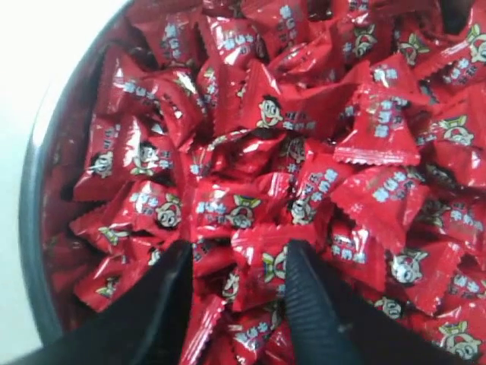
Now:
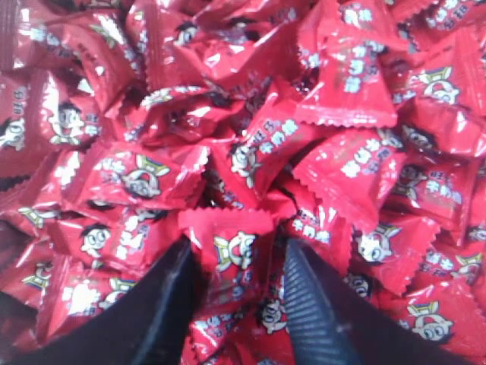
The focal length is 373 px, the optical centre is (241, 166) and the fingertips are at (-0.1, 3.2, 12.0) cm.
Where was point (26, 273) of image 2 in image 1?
[99, 285]
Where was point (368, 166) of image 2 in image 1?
[396, 194]
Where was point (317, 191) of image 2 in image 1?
[351, 213]
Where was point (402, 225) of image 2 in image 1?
[430, 249]
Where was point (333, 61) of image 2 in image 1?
[365, 113]
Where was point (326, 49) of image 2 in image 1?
[359, 103]
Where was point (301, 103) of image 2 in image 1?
[338, 146]
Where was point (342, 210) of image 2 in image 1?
[373, 230]
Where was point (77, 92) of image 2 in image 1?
[152, 133]
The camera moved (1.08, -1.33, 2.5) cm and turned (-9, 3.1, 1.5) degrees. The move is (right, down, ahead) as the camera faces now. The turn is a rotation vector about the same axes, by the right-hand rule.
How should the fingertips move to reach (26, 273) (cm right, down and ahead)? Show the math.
Same point in image 1: (99, 285)
Lens distortion: small
With the camera's turn undone = (99, 285) rotated by (9, -3.1, -1.5) degrees = (84, 229)
Shift in x = 84 − 26 = 58 px
Pixels from centre = 84 − 241 = -157 px
Depth = (focal length × move right − pixels from centre × move ahead) / shift = (373 × 1.08 − (-157) × 2.5) / 58 = (402.84 − (-392.5)) / 58 = 795.34 / 58 = 13.7 cm
Right of the camera = (x − centre x) × depth / focal length = (26 − 241) × 13.7 / 373 = -7.9 cm
Down from the camera = (y − centre y) × depth / focal length = (273 − 166) × 13.7 / 373 = 3.9 cm
Offset = (right, down, depth) − fingertips = (-7.9, 3.9, 13.7) − (-0.1, 3.2, 12.0) = (-7.8, 0.7, 1.7) cm
Between the fingers? no
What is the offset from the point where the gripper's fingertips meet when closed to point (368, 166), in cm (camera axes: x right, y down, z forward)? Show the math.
Same point in image 1: (396, 194)
Lens distortion: small
With the camera's turn undone = (396, 194) rotated by (9, -3.1, -1.5) degrees = (373, 132)
Shift in y = 132 − 166 = -34 px
Pixels from centre = 132 − 166 = -34 px
Depth = (focal length × move down − pixels from centre × move ahead) / shift = (373 × (-1.33) − (-34) × 2.5) / (-34) = (-496.09 − (-85)) / (-34) = -411.09 / (-34) = 12.1 cm
Right of the camera = (x − centre x) × depth / focal length = (368 − 241) × 12.1 / 373 = 4.1 cm
Down from the camera = (y − centre y) × depth / focal length = (166 − 166) × 12.1 / 373 = 0.0 cm
Offset = (right, down, depth) − fingertips = (4.1, 0.0, 12.1) − (-0.1, 3.2, 12.0) = (4.2, -3.2, 0.1) cm
Between the fingers? no
